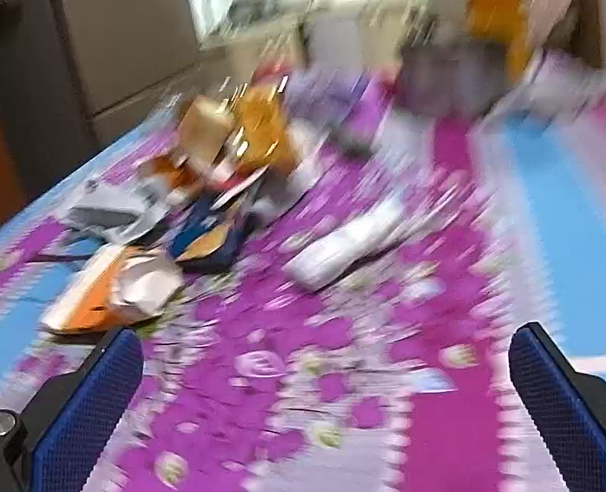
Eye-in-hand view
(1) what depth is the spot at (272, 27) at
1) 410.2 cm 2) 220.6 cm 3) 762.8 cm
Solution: 2) 220.6 cm
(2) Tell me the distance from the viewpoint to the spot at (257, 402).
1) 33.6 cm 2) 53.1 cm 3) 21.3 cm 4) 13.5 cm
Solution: 3) 21.3 cm
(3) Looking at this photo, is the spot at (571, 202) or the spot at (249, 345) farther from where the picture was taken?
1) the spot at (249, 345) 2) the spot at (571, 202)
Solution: 2) the spot at (571, 202)
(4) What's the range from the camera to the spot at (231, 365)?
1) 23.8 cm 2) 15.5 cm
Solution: 1) 23.8 cm
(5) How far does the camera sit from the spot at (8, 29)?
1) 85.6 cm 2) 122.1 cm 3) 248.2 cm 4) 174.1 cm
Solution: 1) 85.6 cm
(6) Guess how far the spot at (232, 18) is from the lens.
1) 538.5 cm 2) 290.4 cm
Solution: 2) 290.4 cm
